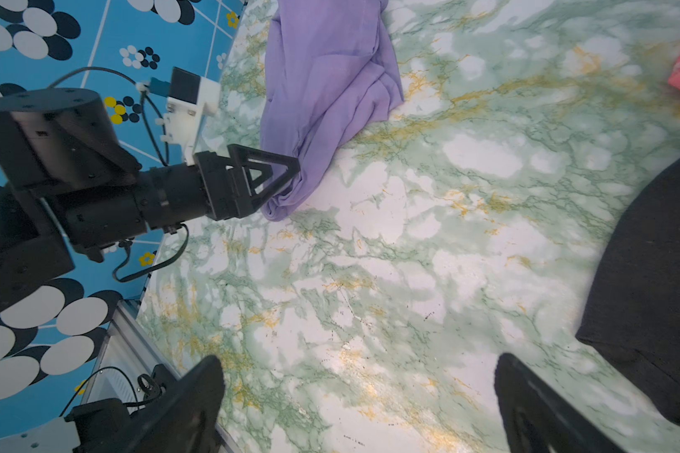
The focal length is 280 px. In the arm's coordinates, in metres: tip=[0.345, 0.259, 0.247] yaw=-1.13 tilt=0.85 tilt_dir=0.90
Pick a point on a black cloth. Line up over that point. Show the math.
Black cloth: at (658, 318)
Spot straight below the gripper: (453, 314)
Error right in the picture: about 0.154 m
Error up in the picture: about 0.003 m
Picture right, in the arm's axes = (cos(yaw), sin(yaw)) = (cos(-1.13), sin(-1.13)) = (0.427, -0.904)
Picture up, in the arm's axes = (-sin(yaw), cos(yaw)) = (0.904, 0.427)
Move = error right * picture right + error up * picture up = 0.154 * (0.427, -0.904) + 0.003 * (0.904, 0.427) = (0.068, -0.138) m
New position = tip + move = (0.345, 0.259) + (0.068, -0.138) = (0.413, 0.121) m
Length of the move = sqrt(0.068^2 + (-0.138)^2) = 0.154 m
Lined up before moving (within 0.02 m)? 0.154 >= 0.02, so no
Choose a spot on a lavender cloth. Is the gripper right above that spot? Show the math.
Lavender cloth: at (333, 82)
Spot straight below the gripper: (453, 314)
Error right in the picture: about -0.121 m
Error up in the picture: about 0.280 m
Picture right, in the arm's axes = (cos(yaw), sin(yaw)) = (cos(-1.13), sin(-1.13)) = (0.427, -0.904)
Picture up, in the arm's axes = (-sin(yaw), cos(yaw)) = (0.904, 0.427)
Move = error right * picture right + error up * picture up = -0.121 * (0.427, -0.904) + 0.280 * (0.904, 0.427) = (0.201, 0.229) m
New position = tip + move = (0.345, 0.259) + (0.201, 0.229) = (0.546, 0.488) m
Length of the move = sqrt(0.201^2 + 0.229^2) = 0.305 m
Lined up (within 0.02 m)? 0.305 >= 0.02, so no
